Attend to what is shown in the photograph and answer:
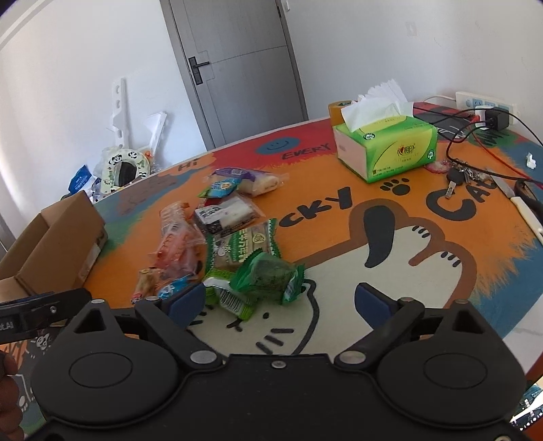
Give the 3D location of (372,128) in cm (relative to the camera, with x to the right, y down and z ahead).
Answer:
(12.5, -12.8, 30.8)

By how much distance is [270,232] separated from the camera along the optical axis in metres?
0.260

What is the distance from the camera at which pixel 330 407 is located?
1.60 inches

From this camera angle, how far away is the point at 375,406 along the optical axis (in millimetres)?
39

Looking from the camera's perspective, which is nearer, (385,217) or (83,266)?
(385,217)

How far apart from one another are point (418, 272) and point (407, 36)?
33.77 inches

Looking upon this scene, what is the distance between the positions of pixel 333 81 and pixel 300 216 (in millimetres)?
1334

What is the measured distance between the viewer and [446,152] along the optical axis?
340 millimetres

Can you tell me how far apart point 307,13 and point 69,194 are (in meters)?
2.350

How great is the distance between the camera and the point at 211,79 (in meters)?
1.652

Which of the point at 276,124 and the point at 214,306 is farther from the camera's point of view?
the point at 276,124

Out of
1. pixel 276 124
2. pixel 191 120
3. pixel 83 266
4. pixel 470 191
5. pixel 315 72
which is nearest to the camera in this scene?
pixel 470 191

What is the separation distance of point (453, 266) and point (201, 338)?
0.766 feet

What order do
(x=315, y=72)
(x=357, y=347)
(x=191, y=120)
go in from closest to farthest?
(x=357, y=347)
(x=315, y=72)
(x=191, y=120)

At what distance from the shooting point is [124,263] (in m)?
0.311

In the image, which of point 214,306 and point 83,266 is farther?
point 83,266

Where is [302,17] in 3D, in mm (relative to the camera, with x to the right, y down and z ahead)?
(158, -1339, 1240)

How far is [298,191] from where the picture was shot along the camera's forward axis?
0.348 meters

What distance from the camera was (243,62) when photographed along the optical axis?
1637 millimetres

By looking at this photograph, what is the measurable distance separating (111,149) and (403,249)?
1855mm

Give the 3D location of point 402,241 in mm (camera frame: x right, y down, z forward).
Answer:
(123, 17, 231)

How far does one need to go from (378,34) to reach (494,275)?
39.22 inches

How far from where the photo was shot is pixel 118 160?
4.775 ft
